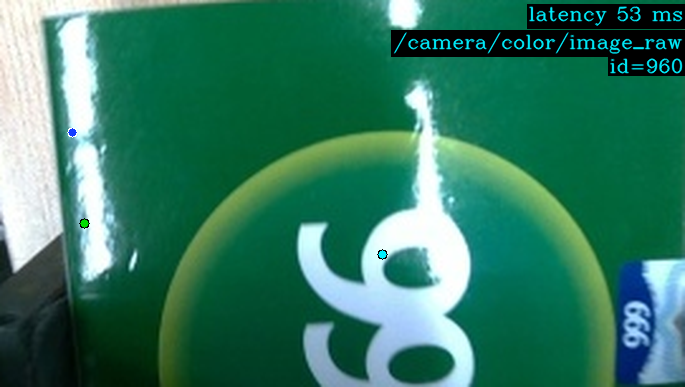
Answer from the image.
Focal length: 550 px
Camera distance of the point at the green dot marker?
6.4 centimeters
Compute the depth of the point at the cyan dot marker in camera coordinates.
6.6 centimeters
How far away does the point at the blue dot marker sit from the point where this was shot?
6.2 centimeters
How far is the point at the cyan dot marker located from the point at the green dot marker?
3.6 centimeters
